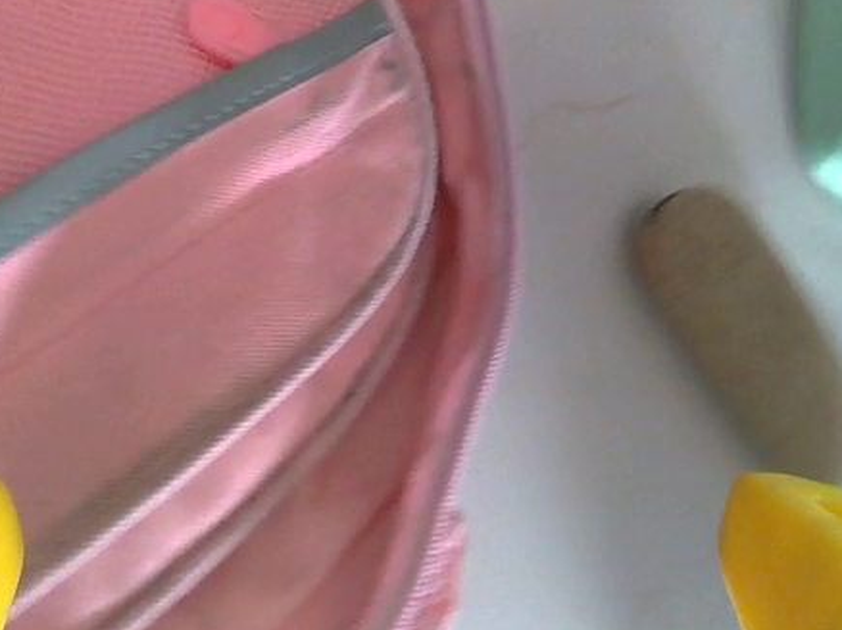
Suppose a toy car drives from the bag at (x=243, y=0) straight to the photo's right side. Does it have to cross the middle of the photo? yes
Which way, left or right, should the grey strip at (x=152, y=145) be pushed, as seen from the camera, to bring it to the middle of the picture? right
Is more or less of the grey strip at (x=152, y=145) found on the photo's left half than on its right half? more
